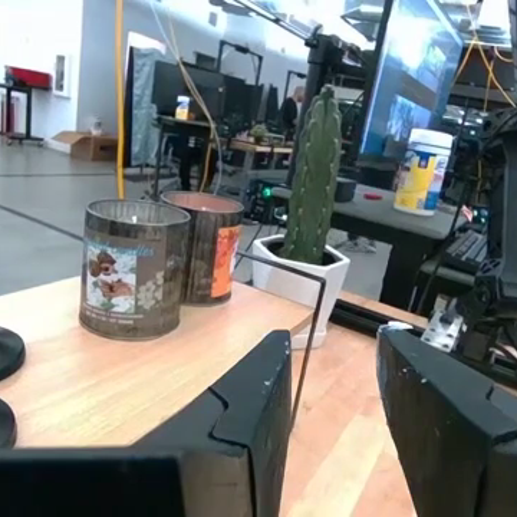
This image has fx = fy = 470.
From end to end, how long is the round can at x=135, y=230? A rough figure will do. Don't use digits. eleven centimetres
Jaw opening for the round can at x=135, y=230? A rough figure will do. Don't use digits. seven centimetres
